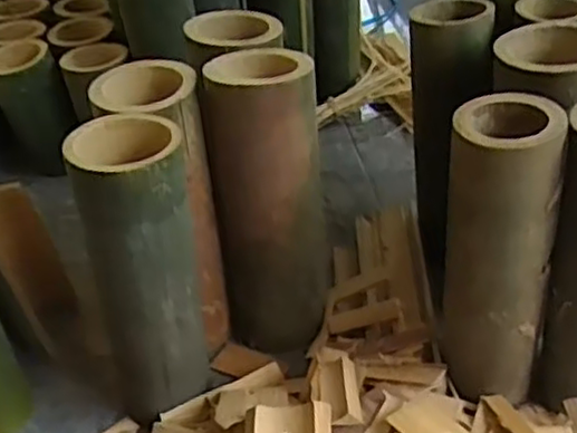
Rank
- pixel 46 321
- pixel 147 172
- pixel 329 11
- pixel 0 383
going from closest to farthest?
pixel 147 172 < pixel 0 383 < pixel 46 321 < pixel 329 11

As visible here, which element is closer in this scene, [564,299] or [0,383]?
[564,299]

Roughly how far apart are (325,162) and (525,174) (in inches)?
21.41

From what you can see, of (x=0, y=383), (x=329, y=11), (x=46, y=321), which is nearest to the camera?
(x=0, y=383)

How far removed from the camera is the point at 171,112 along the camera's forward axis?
0.62 meters

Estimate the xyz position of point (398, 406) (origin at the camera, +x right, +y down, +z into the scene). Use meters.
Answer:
(0.090, 0.154, 0.619)

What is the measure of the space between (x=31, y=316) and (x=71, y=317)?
0.177 ft

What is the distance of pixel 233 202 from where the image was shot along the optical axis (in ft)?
2.26

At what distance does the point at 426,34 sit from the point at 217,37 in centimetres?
19.6

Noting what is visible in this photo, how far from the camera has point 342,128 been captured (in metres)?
1.11

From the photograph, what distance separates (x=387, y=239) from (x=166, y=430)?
331mm

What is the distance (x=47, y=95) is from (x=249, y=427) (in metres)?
0.58

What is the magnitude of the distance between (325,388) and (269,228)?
0.15 metres

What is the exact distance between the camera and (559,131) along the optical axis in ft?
1.72

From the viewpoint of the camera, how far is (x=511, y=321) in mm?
605

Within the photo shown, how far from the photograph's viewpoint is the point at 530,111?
0.55m

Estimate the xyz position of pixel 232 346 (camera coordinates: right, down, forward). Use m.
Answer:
(-0.056, 0.131, 0.776)

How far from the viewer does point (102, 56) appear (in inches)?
39.93

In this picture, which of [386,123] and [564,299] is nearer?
[564,299]

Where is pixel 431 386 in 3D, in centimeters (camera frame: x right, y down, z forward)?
(12.2, 14.6, 65.2)

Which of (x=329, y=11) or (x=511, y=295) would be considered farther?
(x=329, y=11)

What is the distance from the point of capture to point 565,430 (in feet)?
2.03

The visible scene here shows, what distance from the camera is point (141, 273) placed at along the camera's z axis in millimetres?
600
